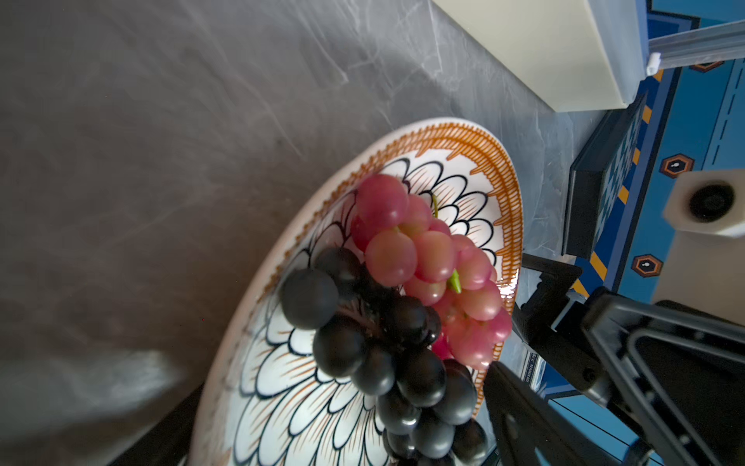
1. Horizontally speaking, is the plate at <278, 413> right of the tool tip?
no
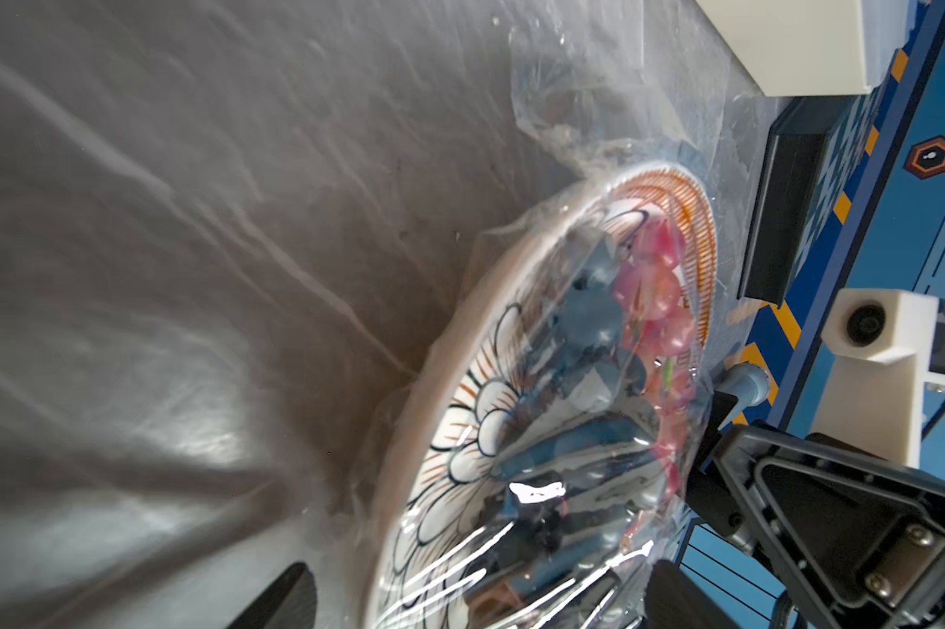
2. Horizontally speaking, is the plastic wrap at <546, 434> right of the tool tip?
yes
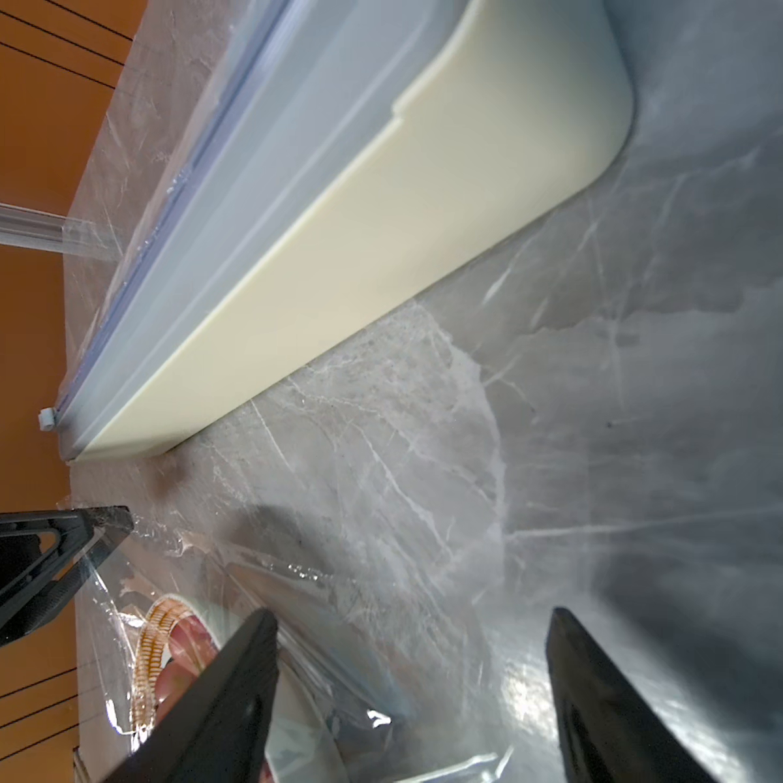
3. Horizontally speaking, is the plastic wrap at <364, 721> right of the tool tip?
no
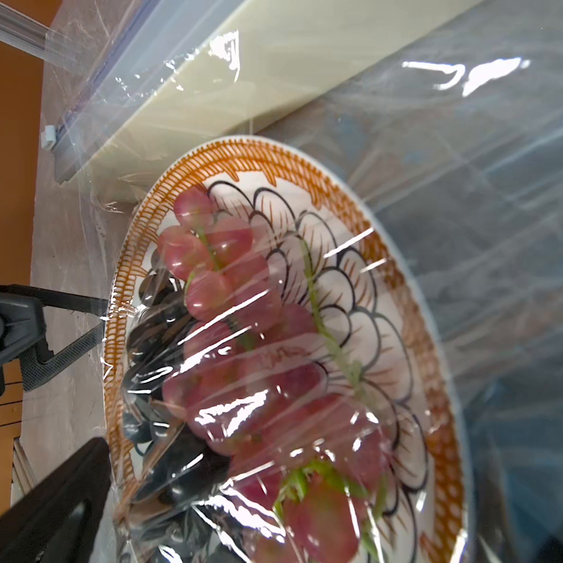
4. Horizontally speaking, is the plastic wrap at <524, 143> right of the tool tip?
yes
